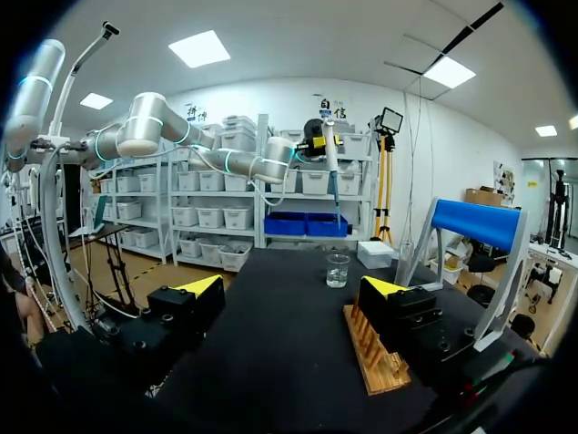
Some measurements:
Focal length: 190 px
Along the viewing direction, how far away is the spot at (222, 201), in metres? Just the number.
2.374

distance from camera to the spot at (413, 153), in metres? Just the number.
2.260

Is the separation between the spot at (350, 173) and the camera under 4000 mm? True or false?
true

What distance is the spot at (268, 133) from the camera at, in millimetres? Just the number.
2152

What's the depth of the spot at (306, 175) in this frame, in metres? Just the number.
1.801

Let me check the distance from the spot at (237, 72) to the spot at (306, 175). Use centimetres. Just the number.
185.3

